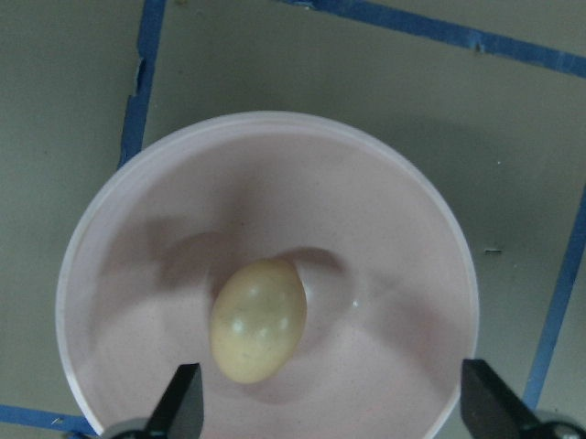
> Figure out if the end effector must move up or down in its own image frame to point at the egg.
up
> Calculate the end-effector-frame translation, excluding approach, that aligns the gripper with the bowl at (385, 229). Report lengths in cm.
right: 3 and up: 5
> In the approach direction, what's the distance between the fingertips and the bowl, in cm? Digits only.
4
> Looking at the image, how far left or right of the fingertips is the egg, in cm?
left: 3
> Is the egg beyond where the jaws end up after a 4 centimeters advance along their pointing direction?
No.
